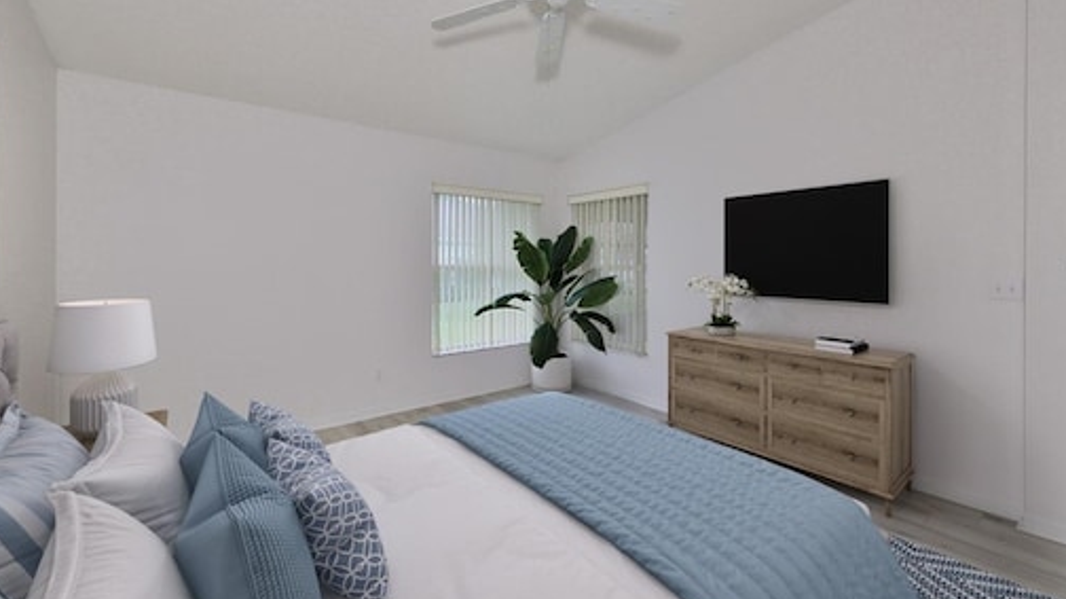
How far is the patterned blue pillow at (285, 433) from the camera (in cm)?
148.2
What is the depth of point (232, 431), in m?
1.354
